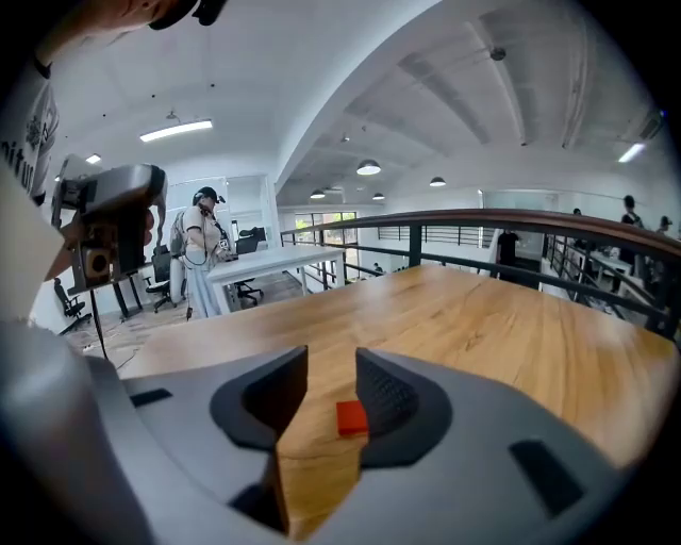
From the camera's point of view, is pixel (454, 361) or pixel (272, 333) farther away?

pixel (272, 333)

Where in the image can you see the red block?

(353, 418)

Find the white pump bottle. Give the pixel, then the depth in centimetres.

not found

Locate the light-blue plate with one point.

not visible

